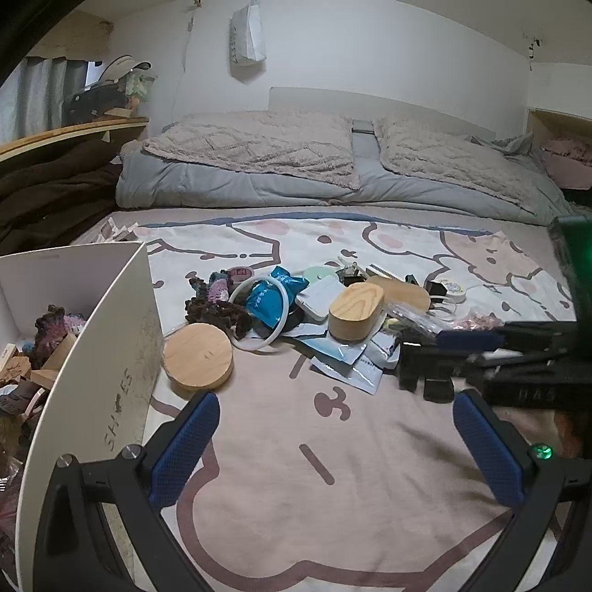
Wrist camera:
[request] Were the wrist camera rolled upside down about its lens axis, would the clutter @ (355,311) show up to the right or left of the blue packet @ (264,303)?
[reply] left
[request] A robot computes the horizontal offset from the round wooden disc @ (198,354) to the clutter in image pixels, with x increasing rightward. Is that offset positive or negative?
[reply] positive
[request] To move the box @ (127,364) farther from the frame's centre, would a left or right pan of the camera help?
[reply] right
